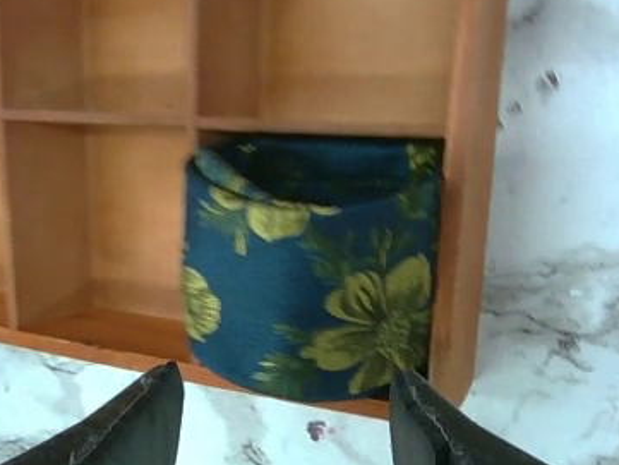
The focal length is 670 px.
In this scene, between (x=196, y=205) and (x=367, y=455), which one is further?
(x=367, y=455)

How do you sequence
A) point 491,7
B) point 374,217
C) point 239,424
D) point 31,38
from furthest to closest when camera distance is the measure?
point 239,424 → point 31,38 → point 491,7 → point 374,217

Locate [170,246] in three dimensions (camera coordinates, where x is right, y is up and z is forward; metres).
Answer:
(-0.058, -0.006, 0.283)

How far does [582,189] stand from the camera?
221mm

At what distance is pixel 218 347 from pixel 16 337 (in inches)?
4.46

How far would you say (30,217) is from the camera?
0.870 feet

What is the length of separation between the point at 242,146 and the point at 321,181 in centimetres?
2.8

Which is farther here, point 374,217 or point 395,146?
point 395,146

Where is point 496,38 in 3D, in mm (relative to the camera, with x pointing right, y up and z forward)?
(57, 59, 212)

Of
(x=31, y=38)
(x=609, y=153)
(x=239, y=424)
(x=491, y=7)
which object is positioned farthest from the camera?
(x=239, y=424)

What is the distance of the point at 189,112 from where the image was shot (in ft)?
0.718

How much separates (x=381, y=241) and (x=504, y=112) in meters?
0.082

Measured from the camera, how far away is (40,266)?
0.271m

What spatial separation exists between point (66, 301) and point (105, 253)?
0.027 meters

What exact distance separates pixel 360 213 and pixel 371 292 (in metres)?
0.023

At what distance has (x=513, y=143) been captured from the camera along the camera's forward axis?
0.747 ft

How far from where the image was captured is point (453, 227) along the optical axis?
0.627 feet

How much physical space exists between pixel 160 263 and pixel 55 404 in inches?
4.02

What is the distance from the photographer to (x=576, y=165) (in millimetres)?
221

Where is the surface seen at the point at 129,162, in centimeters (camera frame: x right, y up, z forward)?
(-7.6, 2.9, 28.6)

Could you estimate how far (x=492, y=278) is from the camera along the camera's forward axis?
0.236 meters

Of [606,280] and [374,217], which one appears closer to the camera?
[374,217]

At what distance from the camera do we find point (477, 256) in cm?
22.1
